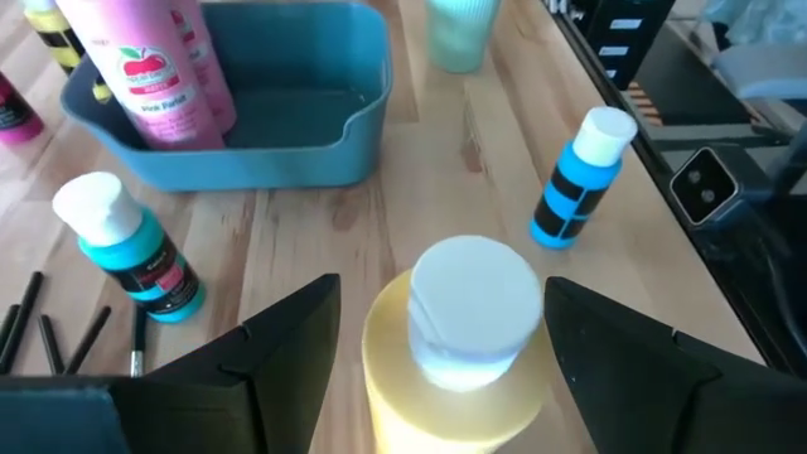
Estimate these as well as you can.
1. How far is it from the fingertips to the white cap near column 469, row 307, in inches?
About 1.3 inches
